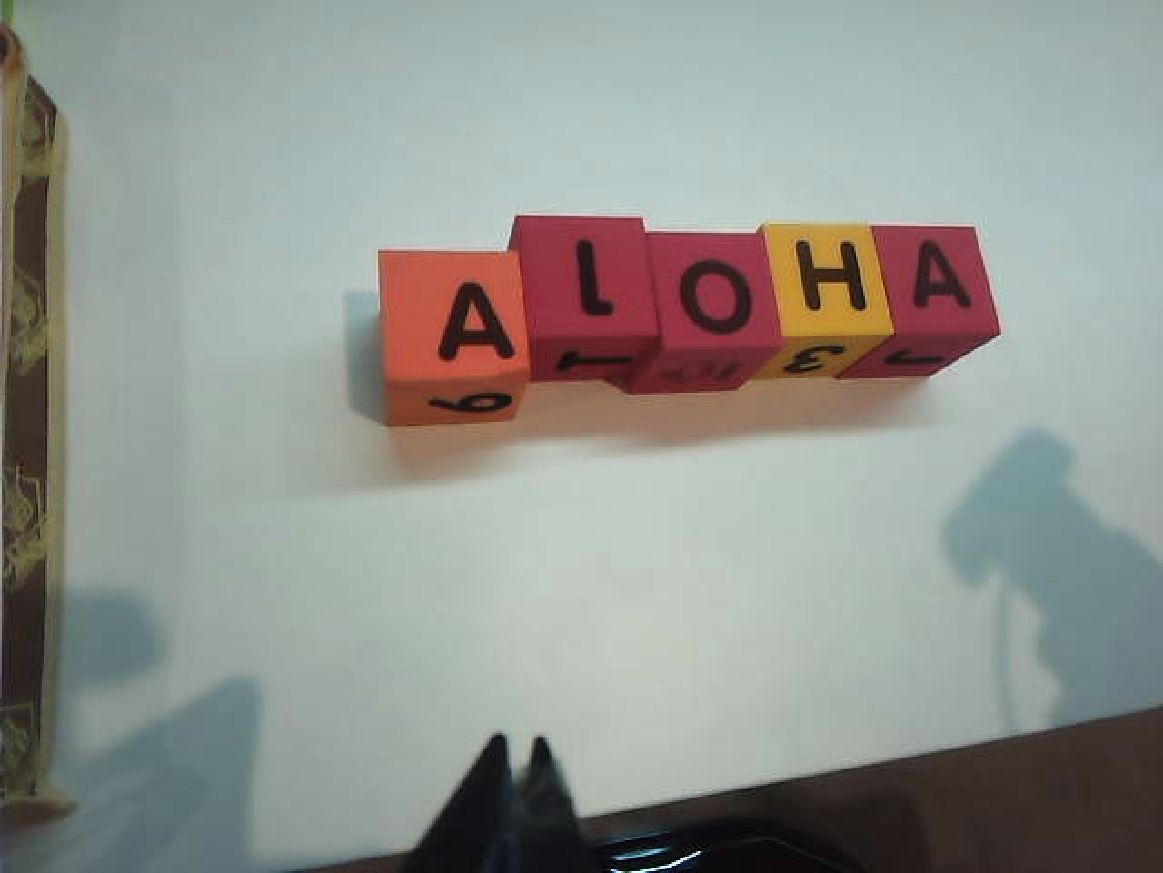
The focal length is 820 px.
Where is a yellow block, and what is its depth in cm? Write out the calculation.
Location: (825, 264)
Edges: (825, 224), (825, 375)
Size in pixels = 375 - 224 = 151 px
Physical size: about 6.5 cm
Depth = focal length * physical size / size in pixels = 820 * 6.5 / 151 = 35.3 cm
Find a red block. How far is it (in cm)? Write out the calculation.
Location: (591, 319)
Edges: (574, 217), (595, 377)
Size in pixels = sqrt((595 - 574)^2 + (377 - 217)^2) = 161 px
Physical size: about 6.6 cm
Depth = focal length * physical size / size in pixels = 820 * 6.6 / 161 = 33.6 cm
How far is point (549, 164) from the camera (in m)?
0.383
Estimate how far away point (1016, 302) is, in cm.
41.8
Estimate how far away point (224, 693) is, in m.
0.290
